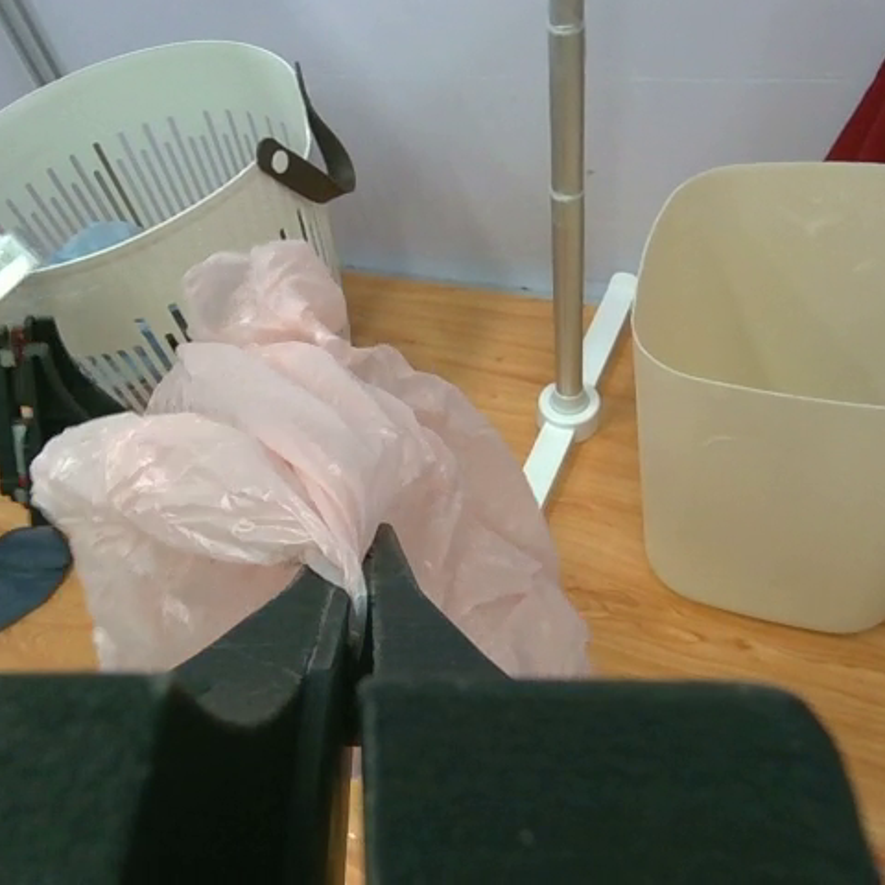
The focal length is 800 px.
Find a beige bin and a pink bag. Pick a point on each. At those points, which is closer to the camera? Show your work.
Beige bin: pixel (849, 323), depth ≈ 57.0 cm
Pink bag: pixel (301, 443), depth ≈ 13.5 cm
Comparison: 13.5 < 57.0
Closer to the camera: pink bag
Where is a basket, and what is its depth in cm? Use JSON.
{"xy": [165, 142], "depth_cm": 82.3}
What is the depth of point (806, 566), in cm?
50.2
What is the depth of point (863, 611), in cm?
53.1
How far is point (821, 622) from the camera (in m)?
0.557
